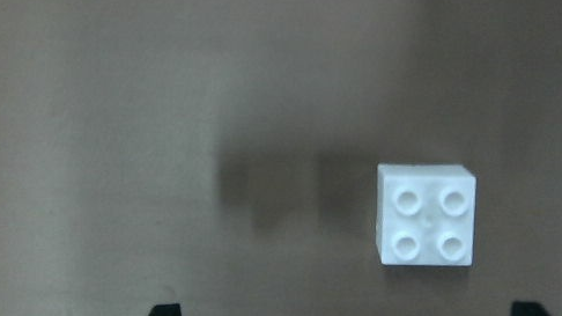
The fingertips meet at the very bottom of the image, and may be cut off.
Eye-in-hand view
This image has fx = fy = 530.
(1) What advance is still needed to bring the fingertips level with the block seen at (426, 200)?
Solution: Roughly 1.9cm
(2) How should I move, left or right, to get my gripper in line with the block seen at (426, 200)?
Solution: Right
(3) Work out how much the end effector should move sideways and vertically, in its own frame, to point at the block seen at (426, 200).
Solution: Right 2.7cm, up 2.8cm
